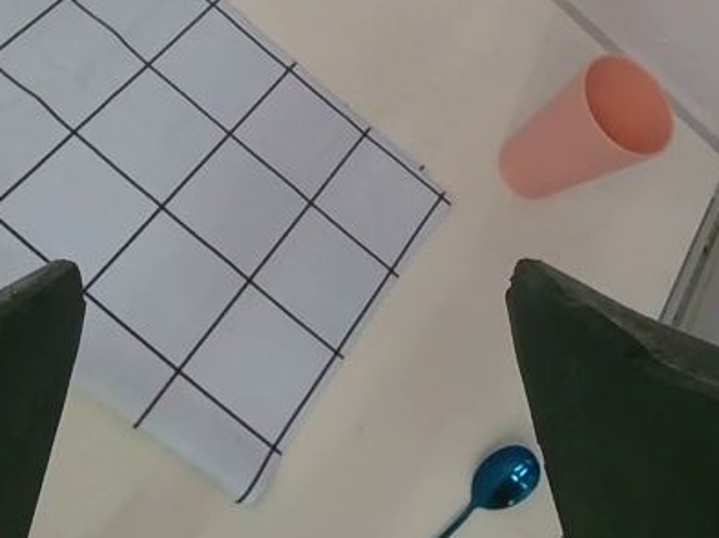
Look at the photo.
Operator: Under 800 millimeters from my fingertips to the blue spoon near 506,476?
Robot: yes
